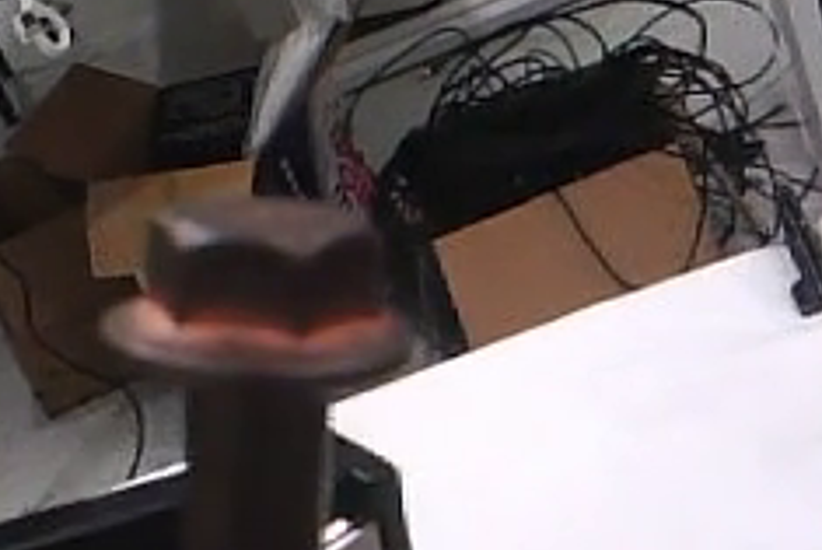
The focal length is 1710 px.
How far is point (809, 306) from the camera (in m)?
0.631
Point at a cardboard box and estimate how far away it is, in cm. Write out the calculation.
Position in the image: (613, 232)
Edge pixels: (453, 292), (699, 200)
Size in the image = sqrt((699 - 453)**2 + (292 - 200)**2) = 263 px
Real size ~ 29.7 cm
Distance = focal length * real size / size in the image = 1710 * 29.7 / 263 = 193.1 cm
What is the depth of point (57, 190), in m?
2.321
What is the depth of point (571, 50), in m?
2.721
